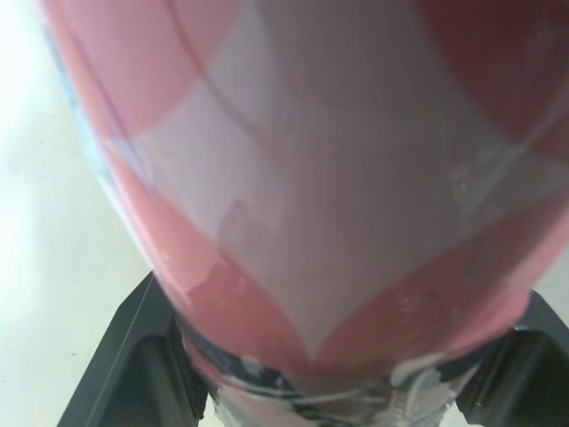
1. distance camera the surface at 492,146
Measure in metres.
The camera is 0.069 meters from the surface at 492,146.
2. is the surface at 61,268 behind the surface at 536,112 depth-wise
yes
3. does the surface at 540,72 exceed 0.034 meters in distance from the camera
yes
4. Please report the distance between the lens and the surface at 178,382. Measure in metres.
It's 0.066 meters away.
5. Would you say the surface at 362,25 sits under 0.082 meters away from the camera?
yes
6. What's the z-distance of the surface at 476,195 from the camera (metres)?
0.066 meters or so.
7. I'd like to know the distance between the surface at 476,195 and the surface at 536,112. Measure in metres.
They're about 0.036 meters apart.
